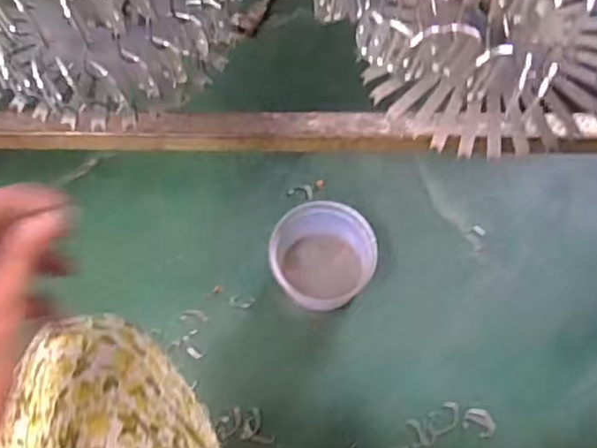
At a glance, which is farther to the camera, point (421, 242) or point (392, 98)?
point (421, 242)

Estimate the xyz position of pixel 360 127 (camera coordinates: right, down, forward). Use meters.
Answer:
(0.063, -0.097, 0.667)

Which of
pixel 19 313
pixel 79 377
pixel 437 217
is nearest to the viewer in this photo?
pixel 19 313

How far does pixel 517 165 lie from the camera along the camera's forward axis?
2.696ft

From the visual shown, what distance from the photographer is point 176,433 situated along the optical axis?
419 millimetres

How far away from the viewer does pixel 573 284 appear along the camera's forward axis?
0.766 meters

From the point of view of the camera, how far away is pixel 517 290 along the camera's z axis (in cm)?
76.6

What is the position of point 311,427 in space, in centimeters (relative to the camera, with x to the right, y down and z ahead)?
(1.4, 22.1, 71.4)

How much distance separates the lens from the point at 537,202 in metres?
0.804

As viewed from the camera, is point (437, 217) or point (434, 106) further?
point (437, 217)

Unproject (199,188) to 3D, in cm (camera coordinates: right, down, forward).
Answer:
(-12.5, -4.5, 83.1)

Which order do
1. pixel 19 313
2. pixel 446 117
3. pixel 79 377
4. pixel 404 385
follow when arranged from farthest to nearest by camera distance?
1. pixel 404 385
2. pixel 446 117
3. pixel 79 377
4. pixel 19 313

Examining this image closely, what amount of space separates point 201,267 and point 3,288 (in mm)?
503

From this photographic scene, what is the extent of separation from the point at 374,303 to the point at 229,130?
259 mm

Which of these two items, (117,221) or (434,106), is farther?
(117,221)

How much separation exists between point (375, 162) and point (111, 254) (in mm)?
351

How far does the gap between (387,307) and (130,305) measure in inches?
11.95

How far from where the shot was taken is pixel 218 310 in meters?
0.760

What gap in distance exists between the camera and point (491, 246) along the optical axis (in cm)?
78.5

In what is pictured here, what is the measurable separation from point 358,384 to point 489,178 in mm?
306

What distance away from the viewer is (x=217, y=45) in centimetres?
50.5

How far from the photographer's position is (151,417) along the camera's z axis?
40.6cm
